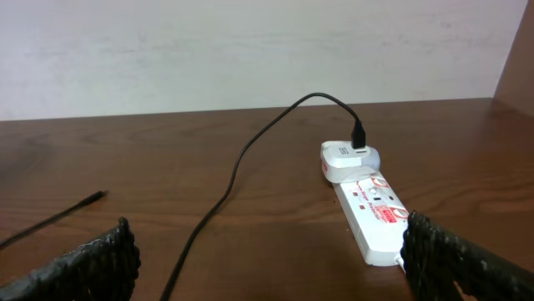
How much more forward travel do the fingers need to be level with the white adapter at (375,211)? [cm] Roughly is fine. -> 17
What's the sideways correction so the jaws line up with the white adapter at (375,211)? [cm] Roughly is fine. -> 12 right
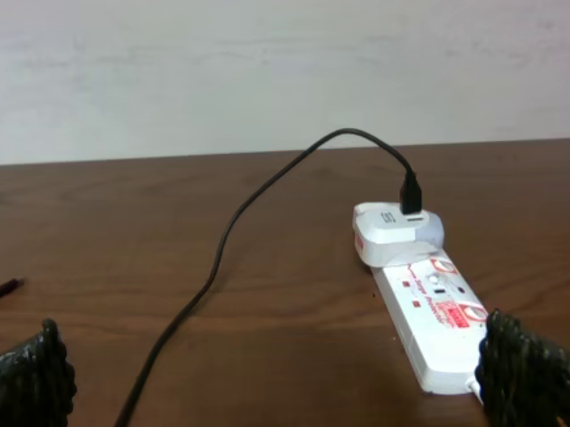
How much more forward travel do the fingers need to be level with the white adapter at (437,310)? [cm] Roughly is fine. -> 17
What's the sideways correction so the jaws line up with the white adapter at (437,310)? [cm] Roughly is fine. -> 12 right
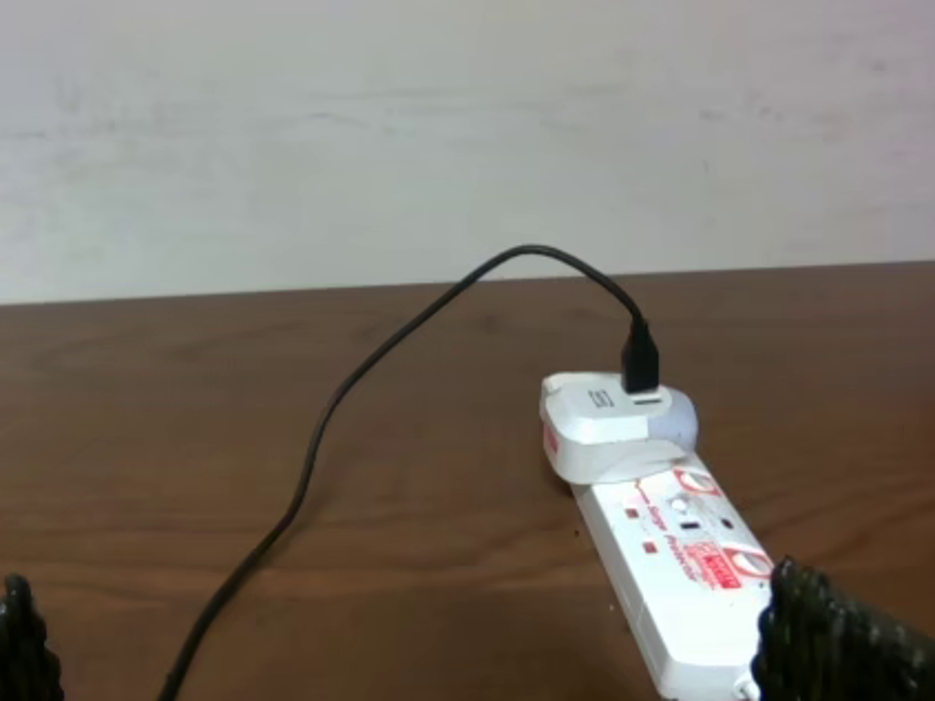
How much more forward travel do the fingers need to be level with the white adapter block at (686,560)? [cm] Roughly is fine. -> 17
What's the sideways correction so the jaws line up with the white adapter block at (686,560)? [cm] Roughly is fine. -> 12 right
